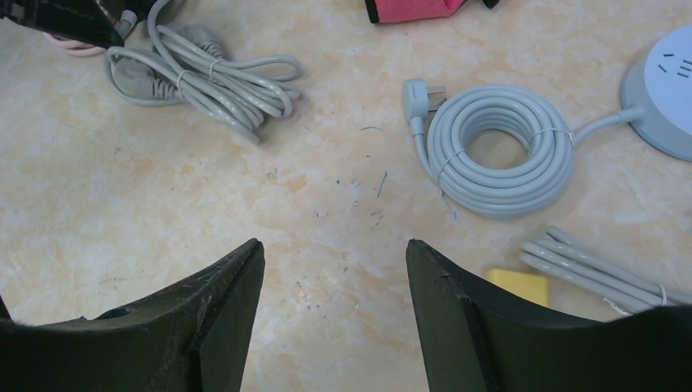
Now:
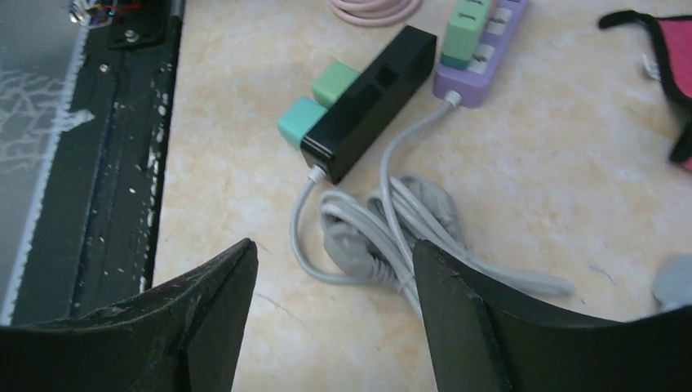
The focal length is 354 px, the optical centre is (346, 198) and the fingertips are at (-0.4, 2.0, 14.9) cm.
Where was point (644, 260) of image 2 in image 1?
[392, 102]
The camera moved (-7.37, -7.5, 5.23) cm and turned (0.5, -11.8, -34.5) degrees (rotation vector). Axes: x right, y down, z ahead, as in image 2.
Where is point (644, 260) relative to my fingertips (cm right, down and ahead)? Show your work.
Same point in image 1: (392, 102)
Lens distortion: small
Corrected for the turn = (392, 102) rotated by (-0.5, 11.8, 34.5) degrees = (514, 167)
Shift in x = 514 − 644 = -130 px
Pixels from centre = 514 − 346 = 168 px
Depth = (focal length × move right − pixels from centre × move ahead) / shift = (354 × (-7.37) − 168 × 5.23) / (-130) = (-2608.98 − 878.64) / (-130) = -3487.62 / (-130) = 26.8 cm
Right of the camera ≈ 22.9 cm
Down from the camera ≈ 4.8 cm
From the fingertips = (right, down, depth) − fingertips = (22.9, 4.8, 26.8) − (-0.4, 2.0, 14.9) = (23.3, 2.8, 11.9) cm
Would closing now pinch that exact spot? no
